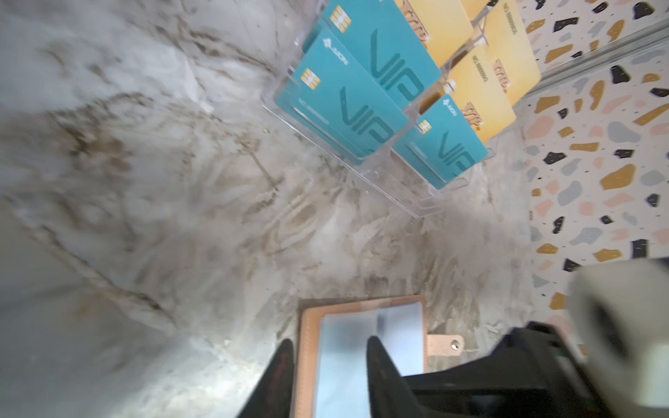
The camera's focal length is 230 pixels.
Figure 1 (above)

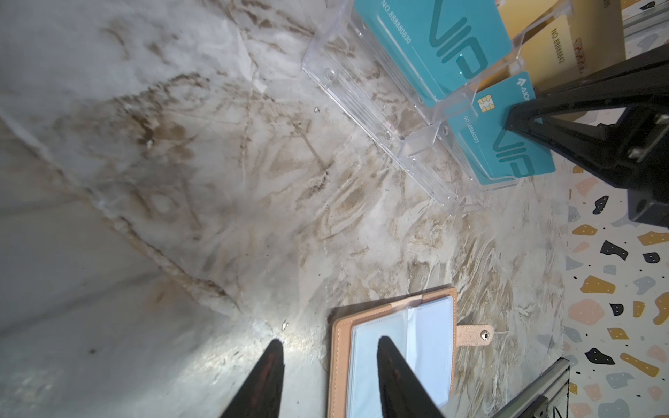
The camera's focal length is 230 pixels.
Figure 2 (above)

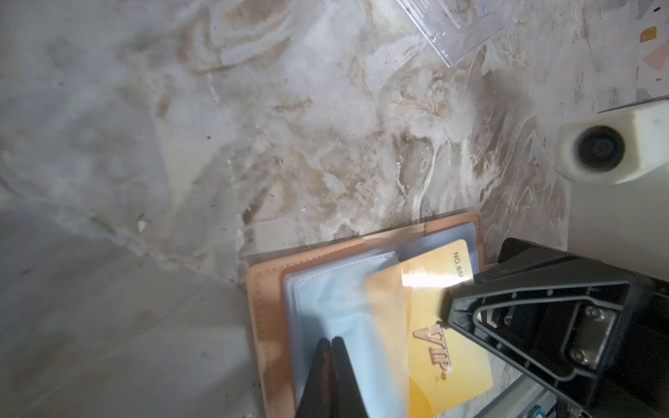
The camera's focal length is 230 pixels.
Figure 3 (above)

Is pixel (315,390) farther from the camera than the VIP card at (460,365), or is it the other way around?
The VIP card at (460,365).
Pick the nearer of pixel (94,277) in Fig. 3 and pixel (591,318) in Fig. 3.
Pixel (94,277) in Fig. 3.
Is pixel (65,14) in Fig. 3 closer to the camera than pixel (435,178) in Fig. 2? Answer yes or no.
Yes.
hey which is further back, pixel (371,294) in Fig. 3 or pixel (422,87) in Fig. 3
Pixel (422,87) in Fig. 3.
